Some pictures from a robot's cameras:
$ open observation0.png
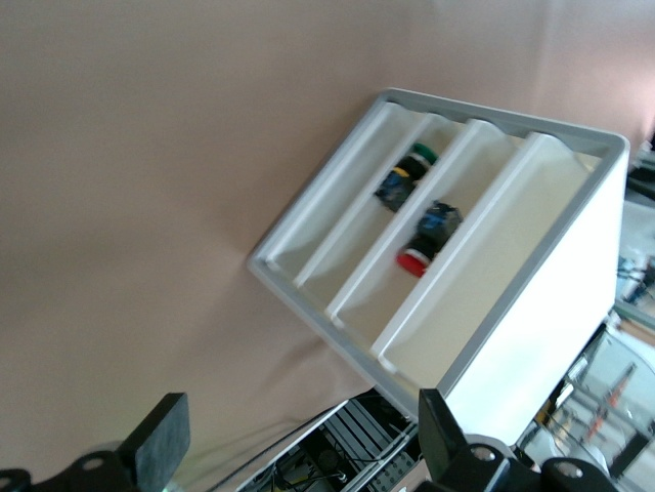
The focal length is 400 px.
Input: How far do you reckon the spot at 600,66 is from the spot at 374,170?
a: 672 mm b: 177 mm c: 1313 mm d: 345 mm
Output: a
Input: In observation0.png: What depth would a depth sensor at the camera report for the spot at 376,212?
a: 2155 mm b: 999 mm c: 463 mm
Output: c
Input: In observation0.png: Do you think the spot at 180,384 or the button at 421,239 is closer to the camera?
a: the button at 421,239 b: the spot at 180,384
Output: a
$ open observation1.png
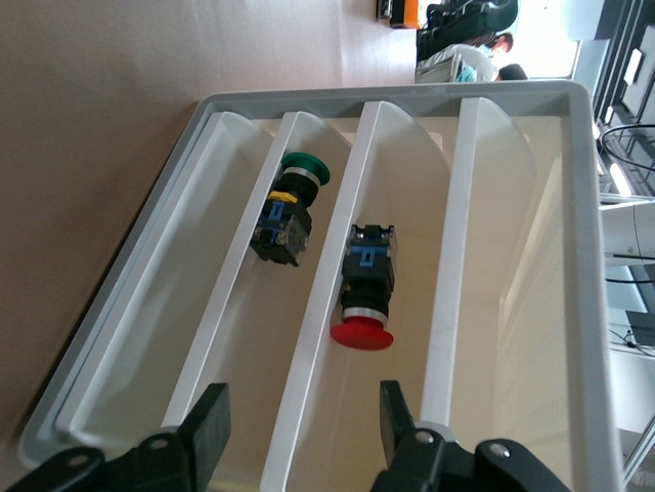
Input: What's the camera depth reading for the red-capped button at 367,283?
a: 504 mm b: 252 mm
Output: b
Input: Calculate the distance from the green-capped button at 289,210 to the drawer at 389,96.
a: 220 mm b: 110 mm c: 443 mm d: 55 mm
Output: b
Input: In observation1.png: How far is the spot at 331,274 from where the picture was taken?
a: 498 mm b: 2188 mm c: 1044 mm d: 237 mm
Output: d
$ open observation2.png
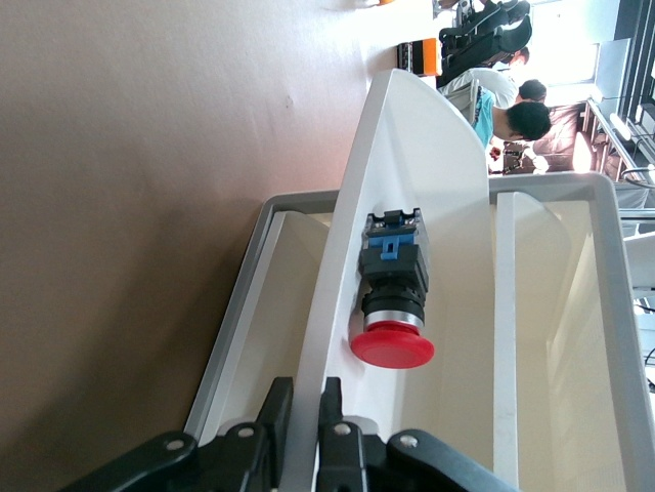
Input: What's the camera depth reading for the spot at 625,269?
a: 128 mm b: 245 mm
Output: b
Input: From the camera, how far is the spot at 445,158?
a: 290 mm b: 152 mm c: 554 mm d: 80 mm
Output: a
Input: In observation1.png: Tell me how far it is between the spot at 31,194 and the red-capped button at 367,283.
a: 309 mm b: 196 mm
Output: b
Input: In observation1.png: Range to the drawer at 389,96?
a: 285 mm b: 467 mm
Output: a
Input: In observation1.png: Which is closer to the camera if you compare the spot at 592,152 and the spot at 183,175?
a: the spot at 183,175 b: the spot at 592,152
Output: b
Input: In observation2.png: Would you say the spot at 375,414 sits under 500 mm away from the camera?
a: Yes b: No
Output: a
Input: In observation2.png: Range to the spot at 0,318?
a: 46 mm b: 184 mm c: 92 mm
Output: b
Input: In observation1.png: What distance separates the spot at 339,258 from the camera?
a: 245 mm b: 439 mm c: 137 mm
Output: a
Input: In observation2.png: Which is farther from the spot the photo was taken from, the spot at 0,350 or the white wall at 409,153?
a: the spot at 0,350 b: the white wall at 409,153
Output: b
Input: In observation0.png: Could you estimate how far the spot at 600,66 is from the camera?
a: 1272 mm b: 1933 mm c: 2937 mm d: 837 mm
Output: d
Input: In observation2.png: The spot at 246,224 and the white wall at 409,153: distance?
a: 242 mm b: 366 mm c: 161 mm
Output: c
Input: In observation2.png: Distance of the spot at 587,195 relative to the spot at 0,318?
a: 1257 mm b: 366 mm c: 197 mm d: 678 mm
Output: b
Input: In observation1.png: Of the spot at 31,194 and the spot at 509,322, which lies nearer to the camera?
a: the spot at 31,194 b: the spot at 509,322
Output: a
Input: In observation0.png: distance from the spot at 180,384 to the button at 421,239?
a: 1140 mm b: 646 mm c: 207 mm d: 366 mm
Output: d
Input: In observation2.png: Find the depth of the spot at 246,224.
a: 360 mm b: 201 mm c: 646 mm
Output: a
